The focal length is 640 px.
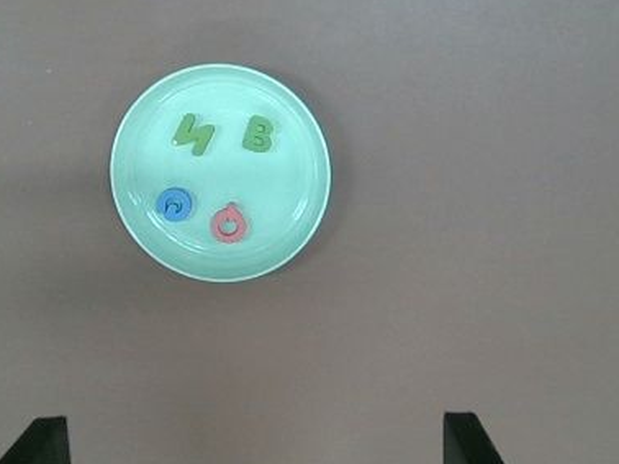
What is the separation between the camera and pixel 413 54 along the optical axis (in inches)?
22.14

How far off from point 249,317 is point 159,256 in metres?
0.107

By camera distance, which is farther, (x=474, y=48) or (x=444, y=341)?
(x=444, y=341)

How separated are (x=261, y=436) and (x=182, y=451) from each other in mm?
83

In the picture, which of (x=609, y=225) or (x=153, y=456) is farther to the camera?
(x=153, y=456)

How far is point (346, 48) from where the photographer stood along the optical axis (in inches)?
22.12

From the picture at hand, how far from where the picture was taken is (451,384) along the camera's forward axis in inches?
25.19

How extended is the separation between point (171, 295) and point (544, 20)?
430mm

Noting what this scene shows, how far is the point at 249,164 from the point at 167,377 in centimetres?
23.3

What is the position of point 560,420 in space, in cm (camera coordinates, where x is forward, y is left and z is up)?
(64.7, -25.1, -18.8)

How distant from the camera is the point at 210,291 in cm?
61.9

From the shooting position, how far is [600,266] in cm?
60.7

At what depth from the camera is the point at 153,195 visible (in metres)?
0.590

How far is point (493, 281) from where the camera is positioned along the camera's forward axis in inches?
24.12

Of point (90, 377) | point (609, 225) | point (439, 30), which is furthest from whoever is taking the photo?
point (90, 377)

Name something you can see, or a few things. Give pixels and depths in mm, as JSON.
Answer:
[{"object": "green plate", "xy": [287, 194], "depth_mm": 590}]

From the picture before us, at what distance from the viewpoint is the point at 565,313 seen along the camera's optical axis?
620 millimetres

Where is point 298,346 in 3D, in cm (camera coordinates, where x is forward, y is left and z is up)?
(63.2, 1.1, -11.2)
